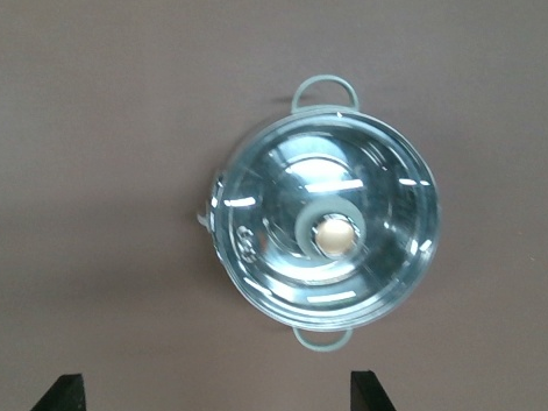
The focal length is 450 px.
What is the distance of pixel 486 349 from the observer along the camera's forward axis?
666 mm

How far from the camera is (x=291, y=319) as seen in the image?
0.50 metres

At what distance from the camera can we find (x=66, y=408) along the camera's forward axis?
12.9 centimetres

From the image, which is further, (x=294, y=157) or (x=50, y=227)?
(x=50, y=227)

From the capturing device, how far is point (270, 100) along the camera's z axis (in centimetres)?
59.4

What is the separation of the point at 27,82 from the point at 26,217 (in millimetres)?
181

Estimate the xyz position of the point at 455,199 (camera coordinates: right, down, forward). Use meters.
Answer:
(0.247, -0.008, 0.627)

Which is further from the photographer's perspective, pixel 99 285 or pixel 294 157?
pixel 99 285

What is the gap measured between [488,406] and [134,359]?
0.53 m

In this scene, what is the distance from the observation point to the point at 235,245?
0.50 metres

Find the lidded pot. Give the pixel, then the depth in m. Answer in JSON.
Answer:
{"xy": [325, 232], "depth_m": 0.434}

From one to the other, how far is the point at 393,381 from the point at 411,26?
0.49 metres

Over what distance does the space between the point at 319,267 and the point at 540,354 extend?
0.37 meters

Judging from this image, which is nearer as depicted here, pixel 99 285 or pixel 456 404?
pixel 99 285

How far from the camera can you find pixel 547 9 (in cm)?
59.3

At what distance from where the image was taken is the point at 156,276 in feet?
2.05

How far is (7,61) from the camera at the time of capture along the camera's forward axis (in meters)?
0.57

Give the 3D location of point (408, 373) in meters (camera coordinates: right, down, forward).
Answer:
(0.198, 0.247, 0.666)
